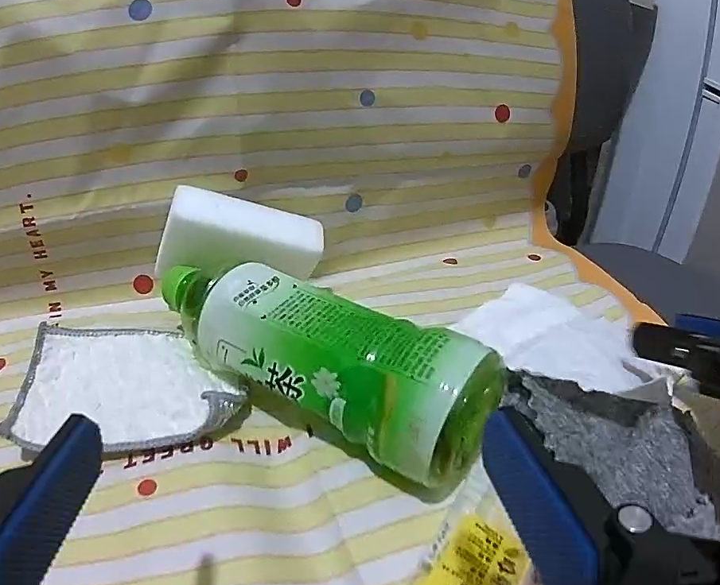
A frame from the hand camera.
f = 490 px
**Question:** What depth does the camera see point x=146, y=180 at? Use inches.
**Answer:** 11.8 in.

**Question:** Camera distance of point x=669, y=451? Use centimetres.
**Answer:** 18.0 cm.

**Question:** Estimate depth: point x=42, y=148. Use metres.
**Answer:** 0.258 m.

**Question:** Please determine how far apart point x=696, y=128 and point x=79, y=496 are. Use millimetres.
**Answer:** 733 mm.

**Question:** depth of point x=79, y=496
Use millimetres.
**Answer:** 86 mm.

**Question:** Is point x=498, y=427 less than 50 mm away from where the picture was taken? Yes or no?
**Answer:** No.

